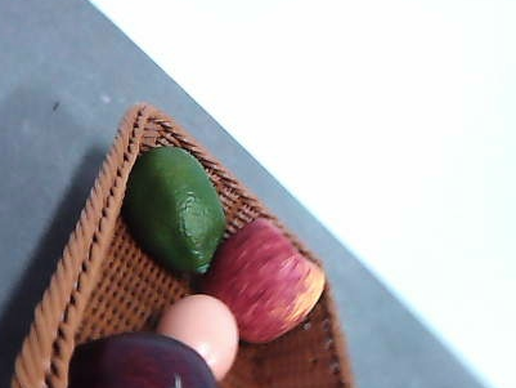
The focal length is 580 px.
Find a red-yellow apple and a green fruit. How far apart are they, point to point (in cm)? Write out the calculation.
Red-yellow apple: pixel (265, 281), depth: about 35.2 cm
Green fruit: pixel (175, 209), depth: about 35.1 cm
Gap across the image: about 7.0 cm
Depth gap = 35.2 - 35.1 = 0.1 cm
Distance = sqrt(gap across the image^2 + depth gap^2) = sqrt(7.0^2 + 0.1^2) = 7.0 cm
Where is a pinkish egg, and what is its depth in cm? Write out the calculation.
Location: (201, 328)
Edges: (173, 304), (235, 354)
Apparent size = sqrt((235 - 173)^2 + (354 - 304)^2) = 80 px
Actual size: about 4.2 cm
Distance = focal length * actual size / apparent size = 580 * 4.2 / 80 = 30.4 cm
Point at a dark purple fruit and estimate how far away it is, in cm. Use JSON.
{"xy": [130, 387], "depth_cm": 20.1}
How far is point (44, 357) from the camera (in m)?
0.180
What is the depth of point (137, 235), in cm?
36.9
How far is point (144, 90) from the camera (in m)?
0.602
